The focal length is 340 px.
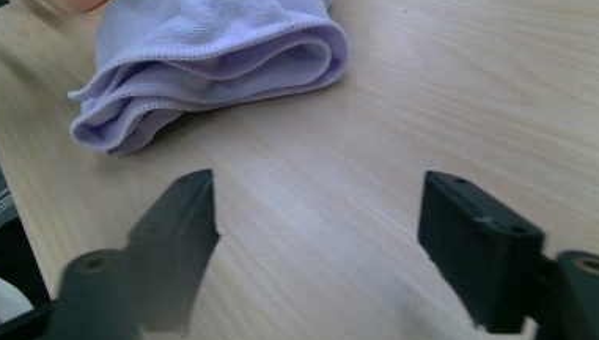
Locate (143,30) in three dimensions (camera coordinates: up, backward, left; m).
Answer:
(0.081, -0.196, 0.091)

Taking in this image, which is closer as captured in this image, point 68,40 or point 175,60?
point 175,60

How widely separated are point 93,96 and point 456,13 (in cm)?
23.6

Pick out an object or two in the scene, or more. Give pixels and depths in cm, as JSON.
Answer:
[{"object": "folded towel", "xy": [205, 54], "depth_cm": 17.0}]

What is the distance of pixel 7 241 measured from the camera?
0.300 m

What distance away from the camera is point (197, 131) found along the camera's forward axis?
0.707ft

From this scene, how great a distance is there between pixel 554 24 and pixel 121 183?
0.899ft

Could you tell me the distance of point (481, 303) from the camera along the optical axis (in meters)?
0.071

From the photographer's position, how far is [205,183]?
0.092 meters

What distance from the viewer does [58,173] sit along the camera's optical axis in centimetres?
21.8

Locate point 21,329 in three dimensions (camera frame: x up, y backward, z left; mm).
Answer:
(-26, -53, 45)

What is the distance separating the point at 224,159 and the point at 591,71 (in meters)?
0.200

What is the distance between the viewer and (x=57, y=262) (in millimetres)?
177

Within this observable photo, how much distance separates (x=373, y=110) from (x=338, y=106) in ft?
0.068

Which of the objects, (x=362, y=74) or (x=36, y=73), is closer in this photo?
(x=362, y=74)

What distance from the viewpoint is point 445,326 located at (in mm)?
128

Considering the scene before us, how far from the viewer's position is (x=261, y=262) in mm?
156

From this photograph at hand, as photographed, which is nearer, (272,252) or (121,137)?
(272,252)
